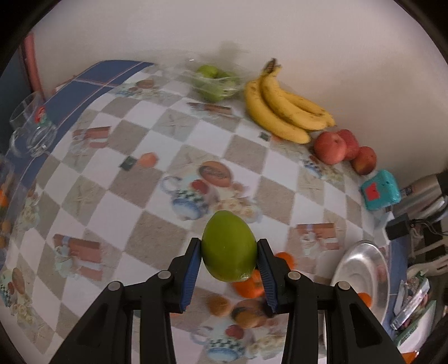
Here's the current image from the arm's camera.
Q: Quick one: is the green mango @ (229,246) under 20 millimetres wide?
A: No
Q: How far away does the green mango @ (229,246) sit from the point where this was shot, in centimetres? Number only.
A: 10.2
